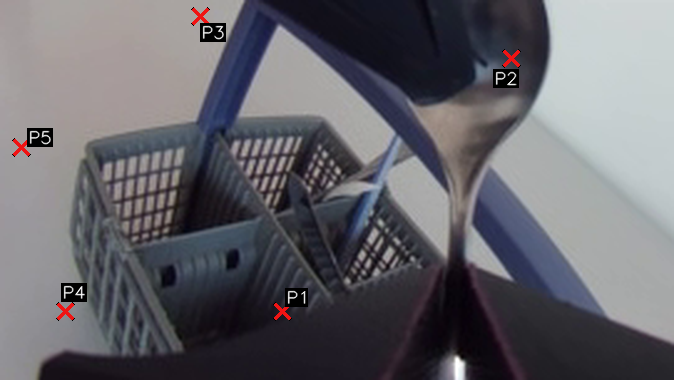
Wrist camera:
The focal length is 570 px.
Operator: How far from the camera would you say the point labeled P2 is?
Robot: About 9.4 cm
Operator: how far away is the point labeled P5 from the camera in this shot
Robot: About 38.5 cm
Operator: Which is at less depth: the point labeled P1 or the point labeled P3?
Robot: The point labeled P1
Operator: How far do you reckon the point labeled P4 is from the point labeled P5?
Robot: About 14.5 cm
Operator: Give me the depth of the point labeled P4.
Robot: About 31.4 cm
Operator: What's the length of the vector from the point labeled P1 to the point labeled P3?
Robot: About 45.1 cm
